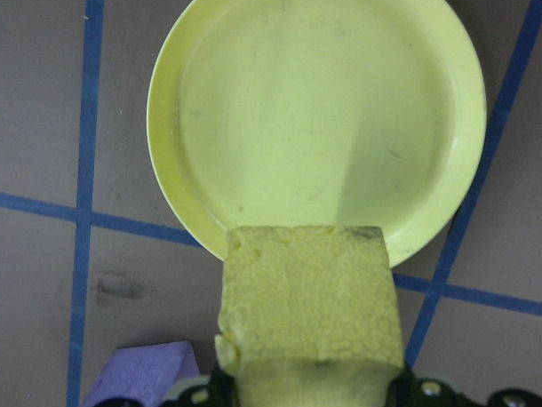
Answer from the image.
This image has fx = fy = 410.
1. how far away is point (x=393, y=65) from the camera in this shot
23.3 cm.
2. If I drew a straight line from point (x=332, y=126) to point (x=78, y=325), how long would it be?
23.4 cm.
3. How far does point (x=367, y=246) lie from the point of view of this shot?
13.7 cm.
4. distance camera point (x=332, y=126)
24.6 cm.
